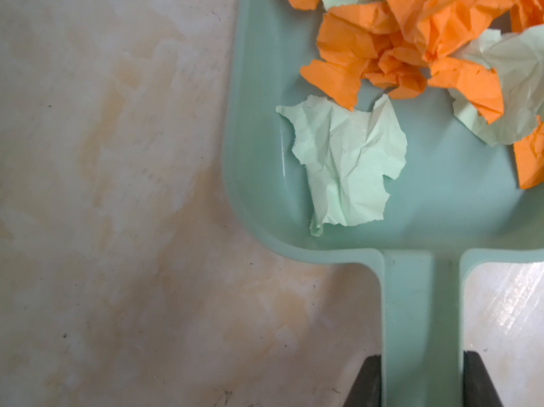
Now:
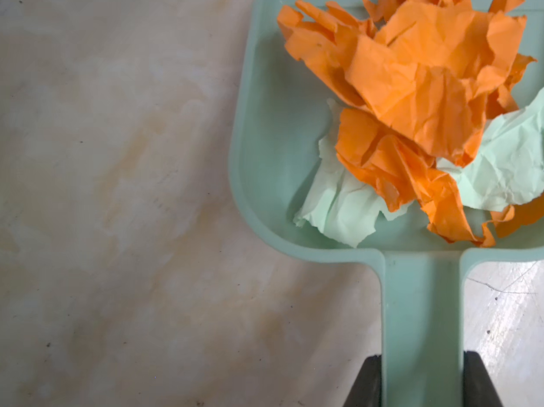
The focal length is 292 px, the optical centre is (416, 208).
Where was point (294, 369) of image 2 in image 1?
[324, 355]
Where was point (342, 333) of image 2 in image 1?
[375, 314]
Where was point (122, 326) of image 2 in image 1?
[134, 314]
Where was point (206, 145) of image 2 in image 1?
[190, 97]
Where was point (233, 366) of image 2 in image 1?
[258, 352]
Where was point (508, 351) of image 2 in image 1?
out of view
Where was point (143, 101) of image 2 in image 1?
[108, 47]
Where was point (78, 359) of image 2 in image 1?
[97, 349]
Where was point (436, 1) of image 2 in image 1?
out of view
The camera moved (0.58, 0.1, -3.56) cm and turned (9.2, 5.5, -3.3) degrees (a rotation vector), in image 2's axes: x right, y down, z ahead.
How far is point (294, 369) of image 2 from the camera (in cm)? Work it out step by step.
Match in image 1: (324, 355)
Lens distortion: small, but non-square pixels can throw off triangulation
Depth by eye ~ 15.0 cm
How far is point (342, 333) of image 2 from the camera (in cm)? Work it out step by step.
Match in image 1: (375, 314)
Lens distortion: small, but non-square pixels can throw off triangulation
Depth by eye ~ 15.5 cm
